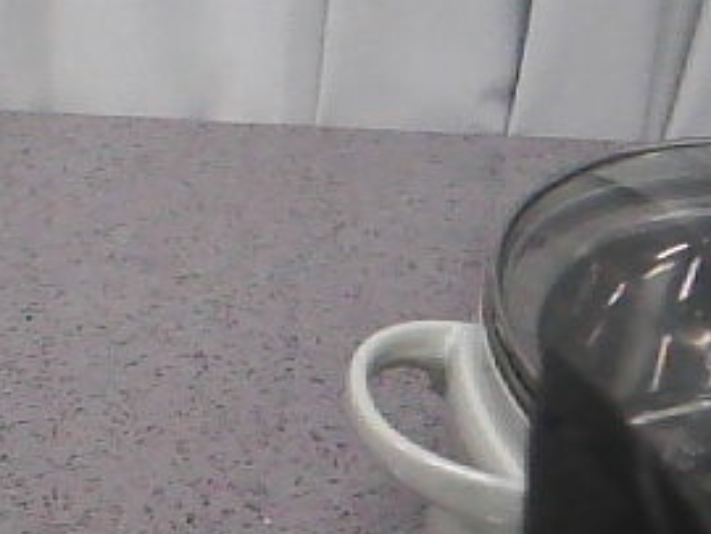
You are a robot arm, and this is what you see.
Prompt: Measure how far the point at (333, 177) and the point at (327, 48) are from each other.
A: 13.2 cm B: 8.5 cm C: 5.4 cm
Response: B

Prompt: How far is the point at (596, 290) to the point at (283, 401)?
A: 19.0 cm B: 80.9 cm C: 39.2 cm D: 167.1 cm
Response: A

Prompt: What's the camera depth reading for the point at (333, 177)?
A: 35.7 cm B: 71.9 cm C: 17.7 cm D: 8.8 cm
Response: B

